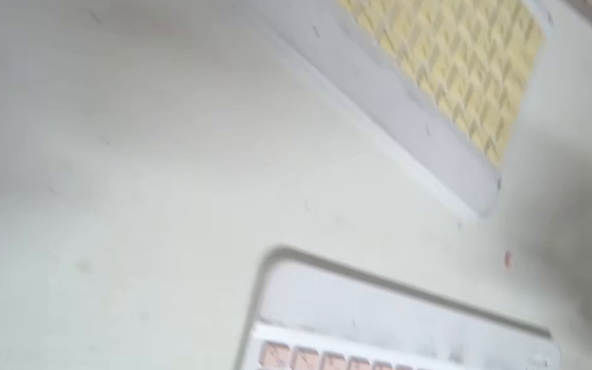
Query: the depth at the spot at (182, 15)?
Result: 0.176 meters
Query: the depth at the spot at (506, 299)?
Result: 0.278 meters
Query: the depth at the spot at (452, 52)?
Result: 0.257 meters
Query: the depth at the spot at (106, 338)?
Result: 0.157 meters
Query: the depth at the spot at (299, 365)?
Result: 0.198 meters
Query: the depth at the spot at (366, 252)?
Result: 0.219 meters
